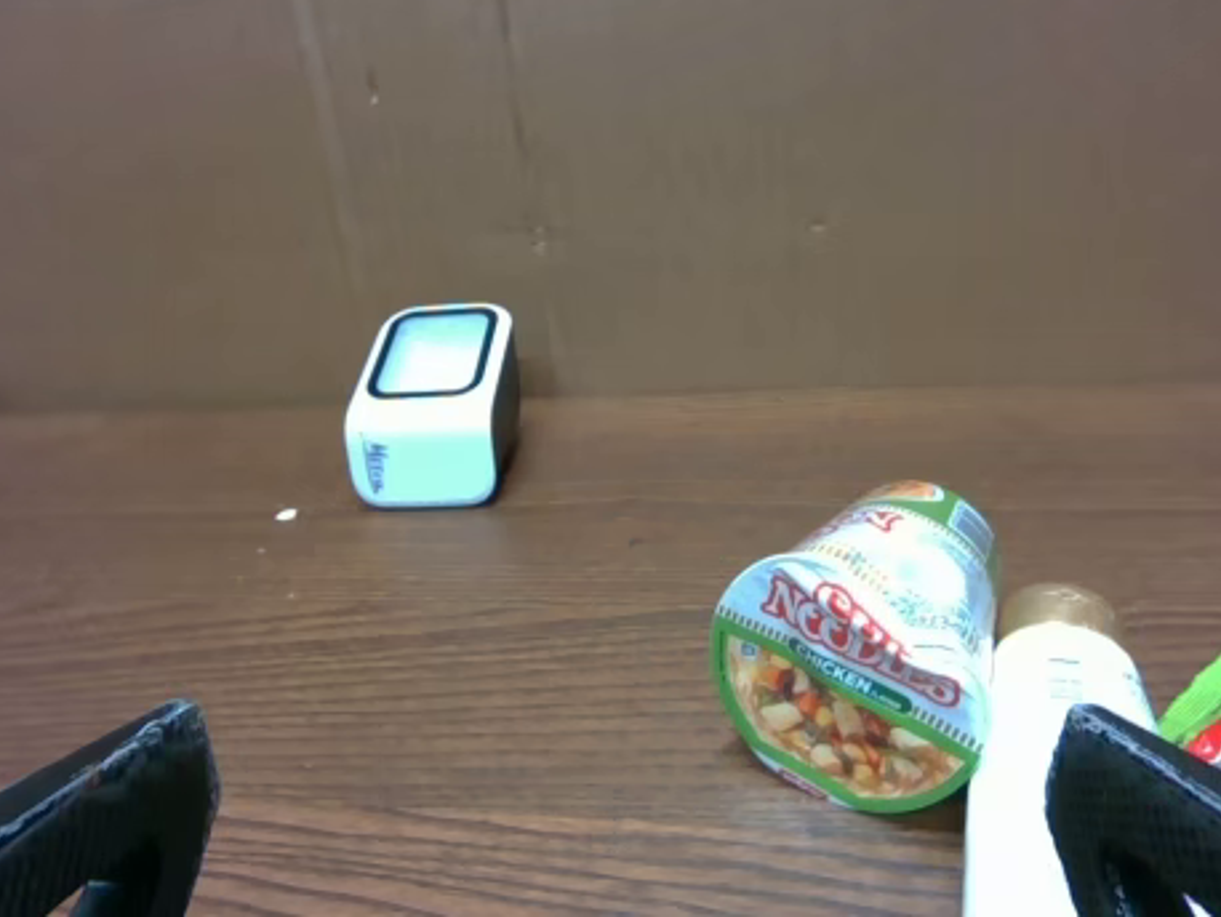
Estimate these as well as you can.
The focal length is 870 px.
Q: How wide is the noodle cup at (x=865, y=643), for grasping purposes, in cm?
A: Around 9.4 centimeters.
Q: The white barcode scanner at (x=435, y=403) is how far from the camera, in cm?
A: Around 50.2 centimeters.
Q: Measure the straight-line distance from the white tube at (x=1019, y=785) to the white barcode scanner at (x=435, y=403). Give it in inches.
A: Around 14.0 inches.
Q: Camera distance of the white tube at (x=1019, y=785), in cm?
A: Around 25.8 centimeters.
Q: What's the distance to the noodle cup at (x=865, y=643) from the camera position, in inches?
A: Around 10.7 inches.
